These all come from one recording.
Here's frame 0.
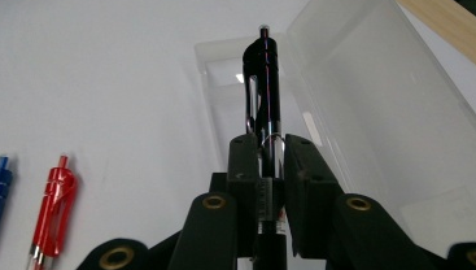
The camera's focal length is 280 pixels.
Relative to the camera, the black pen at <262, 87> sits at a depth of 10.5 centimeters.
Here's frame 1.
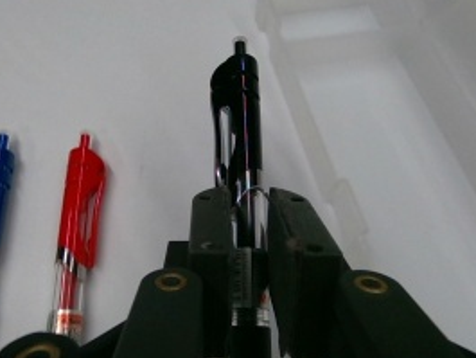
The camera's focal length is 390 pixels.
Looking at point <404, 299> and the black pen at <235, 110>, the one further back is the black pen at <235, 110>.
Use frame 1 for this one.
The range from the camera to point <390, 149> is 18.5 centimeters.
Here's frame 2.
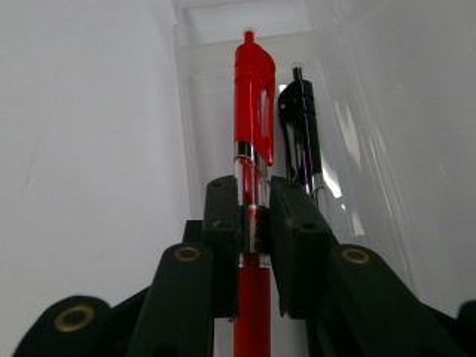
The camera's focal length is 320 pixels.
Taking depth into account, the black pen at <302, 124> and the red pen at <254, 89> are 4.2 centimeters apart.
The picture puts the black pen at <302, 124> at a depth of 14.0 centimeters.
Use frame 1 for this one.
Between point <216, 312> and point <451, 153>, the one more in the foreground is point <216, 312>.
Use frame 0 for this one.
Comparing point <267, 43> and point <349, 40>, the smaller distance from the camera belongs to point <267, 43>.
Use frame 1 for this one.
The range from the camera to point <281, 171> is 17.5 centimeters.
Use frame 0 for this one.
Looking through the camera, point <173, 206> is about 17.4 centimeters away.
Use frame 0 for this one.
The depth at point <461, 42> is 25.4 centimeters.
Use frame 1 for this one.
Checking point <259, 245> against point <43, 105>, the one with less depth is point <259, 245>.
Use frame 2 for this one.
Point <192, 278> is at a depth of 6.0 centimeters.
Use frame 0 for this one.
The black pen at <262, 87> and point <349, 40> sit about 11.8 centimeters from each other.
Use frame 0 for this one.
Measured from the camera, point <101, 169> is 18.3 centimeters away.
